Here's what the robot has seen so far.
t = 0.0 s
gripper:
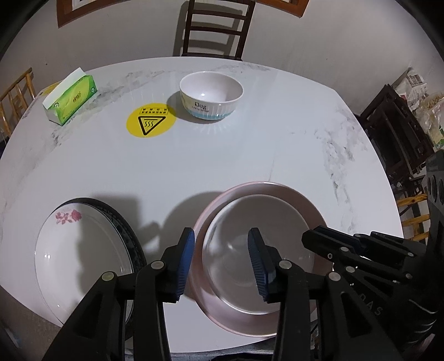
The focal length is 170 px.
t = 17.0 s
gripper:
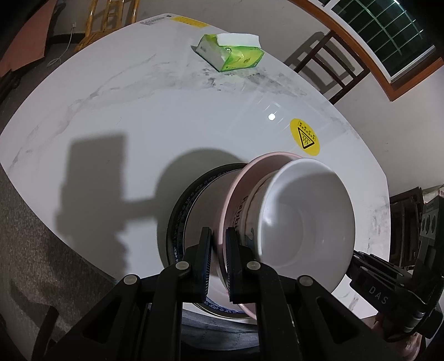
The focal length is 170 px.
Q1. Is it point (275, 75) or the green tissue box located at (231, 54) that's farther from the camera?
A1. point (275, 75)

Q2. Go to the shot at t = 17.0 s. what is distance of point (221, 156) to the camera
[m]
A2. 0.245 m

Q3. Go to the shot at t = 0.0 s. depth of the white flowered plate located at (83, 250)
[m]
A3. 0.166 m

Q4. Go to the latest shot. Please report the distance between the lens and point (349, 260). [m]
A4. 0.116 m

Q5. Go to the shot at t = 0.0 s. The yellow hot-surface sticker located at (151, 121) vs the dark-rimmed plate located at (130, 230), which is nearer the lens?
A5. the dark-rimmed plate

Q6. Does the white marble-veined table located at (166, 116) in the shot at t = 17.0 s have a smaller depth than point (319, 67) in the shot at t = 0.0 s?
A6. yes

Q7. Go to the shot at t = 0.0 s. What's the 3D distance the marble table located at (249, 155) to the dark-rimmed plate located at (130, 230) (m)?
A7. 0.216 m

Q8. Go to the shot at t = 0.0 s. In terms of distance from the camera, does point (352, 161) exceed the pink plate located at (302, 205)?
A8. yes

